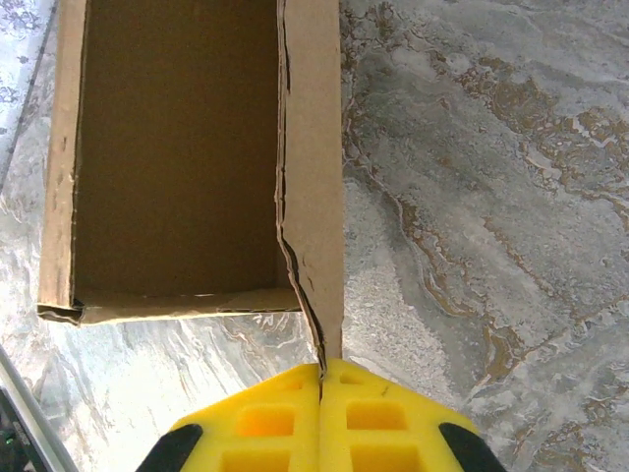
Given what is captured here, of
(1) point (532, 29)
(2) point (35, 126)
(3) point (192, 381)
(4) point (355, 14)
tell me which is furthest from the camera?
(2) point (35, 126)

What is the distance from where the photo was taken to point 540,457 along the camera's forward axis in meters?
0.206

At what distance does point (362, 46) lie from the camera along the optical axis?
28.8cm

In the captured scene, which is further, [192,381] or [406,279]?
[192,381]

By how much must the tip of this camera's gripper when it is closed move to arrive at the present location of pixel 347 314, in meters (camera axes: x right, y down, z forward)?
(0.021, 0.020, 0.181)

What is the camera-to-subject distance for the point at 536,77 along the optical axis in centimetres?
22.5

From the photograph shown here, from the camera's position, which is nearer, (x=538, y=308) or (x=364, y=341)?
(x=538, y=308)

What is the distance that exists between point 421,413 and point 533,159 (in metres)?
0.204

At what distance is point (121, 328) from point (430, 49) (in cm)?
39.6

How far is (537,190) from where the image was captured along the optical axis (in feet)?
0.719

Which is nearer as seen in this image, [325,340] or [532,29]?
[325,340]

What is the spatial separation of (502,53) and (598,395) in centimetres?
20.2

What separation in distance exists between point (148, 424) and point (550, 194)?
39.5cm

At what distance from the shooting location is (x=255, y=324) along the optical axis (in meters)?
0.316

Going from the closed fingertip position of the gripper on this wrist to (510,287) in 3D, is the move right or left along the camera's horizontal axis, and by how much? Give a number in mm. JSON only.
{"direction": "right", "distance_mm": 112}

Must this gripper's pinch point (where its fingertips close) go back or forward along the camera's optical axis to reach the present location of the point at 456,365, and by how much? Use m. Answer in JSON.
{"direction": "forward", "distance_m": 0.139}

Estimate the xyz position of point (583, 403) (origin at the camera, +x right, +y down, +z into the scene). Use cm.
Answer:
(14.0, 8.7, 19.9)

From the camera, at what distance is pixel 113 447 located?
1.307 ft

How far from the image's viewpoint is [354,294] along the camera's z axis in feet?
0.894

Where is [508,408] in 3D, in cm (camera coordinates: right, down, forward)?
(11.0, 9.8, 21.6)

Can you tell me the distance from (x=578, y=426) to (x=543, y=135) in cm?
15.9

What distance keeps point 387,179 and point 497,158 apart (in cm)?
7.1

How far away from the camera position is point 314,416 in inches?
2.61

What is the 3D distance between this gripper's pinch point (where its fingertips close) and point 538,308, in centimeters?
17.2

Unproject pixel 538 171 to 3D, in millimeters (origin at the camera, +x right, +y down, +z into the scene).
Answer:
(128, -37, 220)

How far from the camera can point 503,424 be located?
8.53 inches

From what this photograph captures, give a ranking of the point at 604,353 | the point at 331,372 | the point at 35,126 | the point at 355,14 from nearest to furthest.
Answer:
the point at 331,372 → the point at 604,353 → the point at 355,14 → the point at 35,126
